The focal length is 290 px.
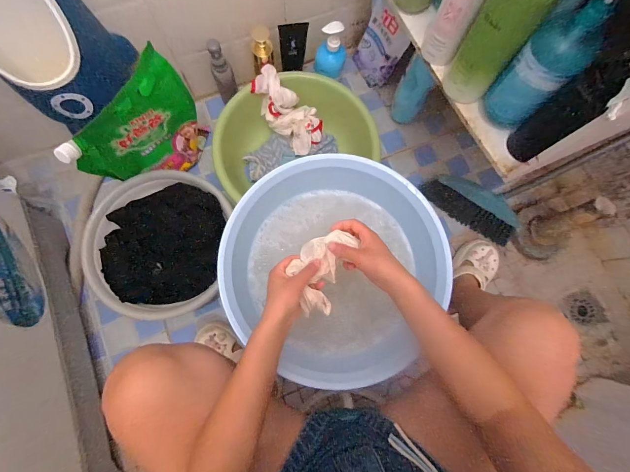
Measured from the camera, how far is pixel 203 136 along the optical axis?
0.855 meters

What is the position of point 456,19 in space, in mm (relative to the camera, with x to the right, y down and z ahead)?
(232, -358, 476)

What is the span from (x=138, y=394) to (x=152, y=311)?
340mm

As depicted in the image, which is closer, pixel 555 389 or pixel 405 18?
pixel 555 389

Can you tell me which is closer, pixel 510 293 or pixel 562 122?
pixel 562 122

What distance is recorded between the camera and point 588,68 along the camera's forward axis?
389 millimetres

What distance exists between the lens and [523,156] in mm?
512

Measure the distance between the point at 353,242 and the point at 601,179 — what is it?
80.0cm

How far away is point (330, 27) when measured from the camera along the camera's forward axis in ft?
2.414

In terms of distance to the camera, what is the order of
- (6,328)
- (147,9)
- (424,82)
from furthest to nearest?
(424,82) → (147,9) → (6,328)

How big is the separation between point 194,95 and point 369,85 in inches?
21.58

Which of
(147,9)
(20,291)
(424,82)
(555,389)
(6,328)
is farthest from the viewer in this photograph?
(424,82)

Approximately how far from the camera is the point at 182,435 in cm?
35.6

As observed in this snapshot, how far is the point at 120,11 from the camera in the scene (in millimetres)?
588

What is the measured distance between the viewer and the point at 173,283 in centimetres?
71.5

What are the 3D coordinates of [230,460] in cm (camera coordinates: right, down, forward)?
(-9.5, 25.1, 32.4)

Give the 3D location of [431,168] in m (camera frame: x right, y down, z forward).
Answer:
(0.356, -0.209, 0.891)

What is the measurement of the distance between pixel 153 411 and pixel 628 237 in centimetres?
116.1

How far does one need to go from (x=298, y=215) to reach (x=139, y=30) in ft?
1.815

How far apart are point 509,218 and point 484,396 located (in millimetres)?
642

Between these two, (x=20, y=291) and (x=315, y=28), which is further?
(x=315, y=28)

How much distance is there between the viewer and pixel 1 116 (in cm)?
66.9

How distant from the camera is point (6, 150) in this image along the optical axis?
721mm
